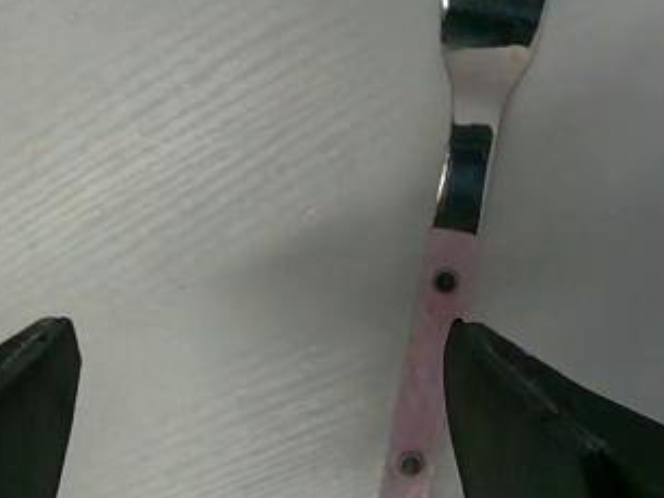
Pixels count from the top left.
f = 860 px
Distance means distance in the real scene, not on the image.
Prompt: What is the distance between the point at [639, 215] and the point at [546, 297], measured point to point? Tell me briefly.
Response: approx 29 millimeters

Prompt: The point at [623, 379] is how far from the point at [541, 289]? Tell me briefly.
Response: Best guess: 29 millimeters.

Prompt: Distance from the point at [14, 96] to the point at [167, 105]? Tell me briefly.
Response: roughly 41 millimeters

Prompt: What's the depth to the point at [167, 105]? Answer in a sentence.
Response: It's 211 millimeters away.

Prompt: How far does the camera sit from the point at [639, 215]? Tell me briefly.
Response: 207 millimeters.

